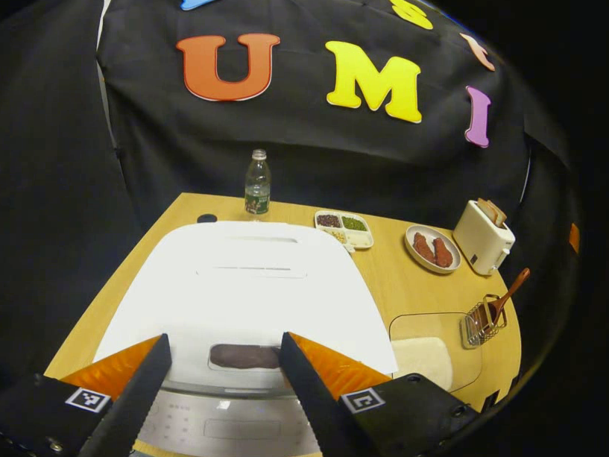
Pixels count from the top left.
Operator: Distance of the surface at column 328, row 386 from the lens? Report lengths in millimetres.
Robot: About 90 mm
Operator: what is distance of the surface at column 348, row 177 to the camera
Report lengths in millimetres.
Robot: About 761 mm
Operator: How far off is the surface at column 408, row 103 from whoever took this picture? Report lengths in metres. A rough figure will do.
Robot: About 0.63 m
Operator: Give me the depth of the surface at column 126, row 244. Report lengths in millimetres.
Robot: About 705 mm
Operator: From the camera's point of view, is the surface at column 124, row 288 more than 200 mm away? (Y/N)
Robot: Y
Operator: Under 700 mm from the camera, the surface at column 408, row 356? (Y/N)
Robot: Y
